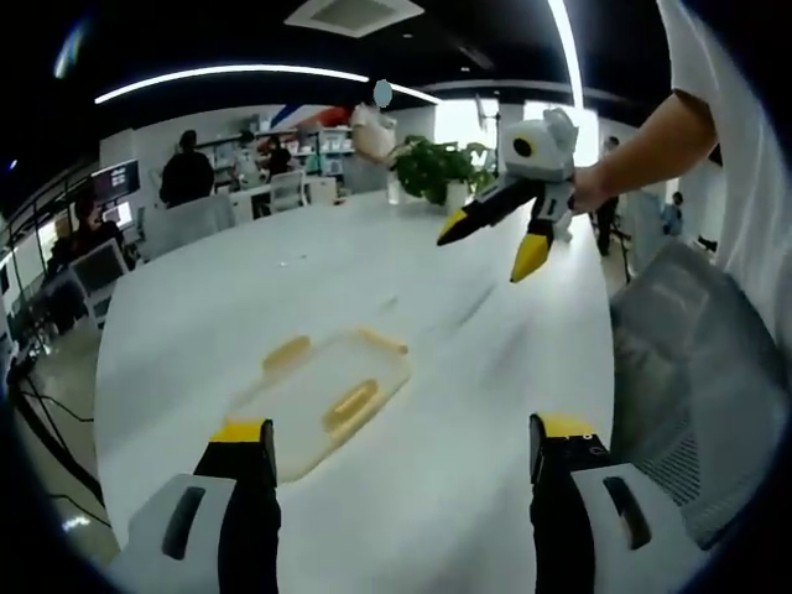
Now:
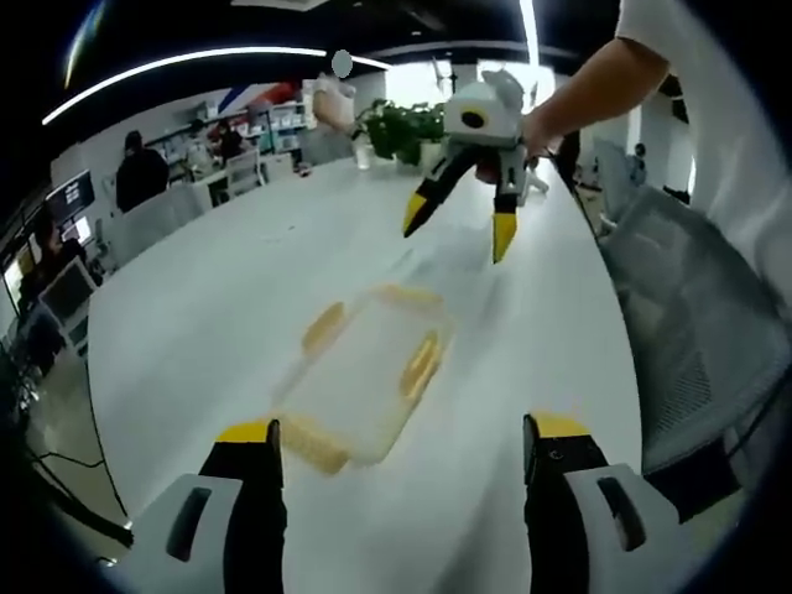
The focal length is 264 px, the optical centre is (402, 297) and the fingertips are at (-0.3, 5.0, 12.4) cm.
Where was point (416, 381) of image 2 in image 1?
[342, 423]
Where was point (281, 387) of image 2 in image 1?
[238, 400]
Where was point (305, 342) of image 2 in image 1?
[265, 365]
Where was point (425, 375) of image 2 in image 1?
[356, 418]
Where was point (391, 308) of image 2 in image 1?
[357, 350]
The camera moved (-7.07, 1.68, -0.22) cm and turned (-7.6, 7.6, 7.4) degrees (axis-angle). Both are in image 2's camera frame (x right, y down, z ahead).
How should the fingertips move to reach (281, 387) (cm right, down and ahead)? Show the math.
Same point in image 1: (238, 400)
Lens distortion: too large to triangulate
Estimated depth: about 20.7 cm
Right of the camera: about -10.8 cm
Down from the camera: about 8.1 cm
Offset = (right, down, depth) - fingertips = (-10.8, 8.1, 20.7) - (-0.3, 5.0, 12.4) = (-10.5, 3.1, 8.3) cm
Between the fingers? no
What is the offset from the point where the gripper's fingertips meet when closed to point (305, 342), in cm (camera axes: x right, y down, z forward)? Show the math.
Same point in image 1: (265, 365)
Lens distortion: too large to triangulate
Estimated depth: about 21.3 cm
Right of the camera: about -8.4 cm
Down from the camera: about 3.9 cm
Offset = (right, down, depth) - fingertips = (-8.4, 3.9, 21.3) - (-0.3, 5.0, 12.4) = (-8.1, -1.1, 8.9) cm
Between the fingers? no
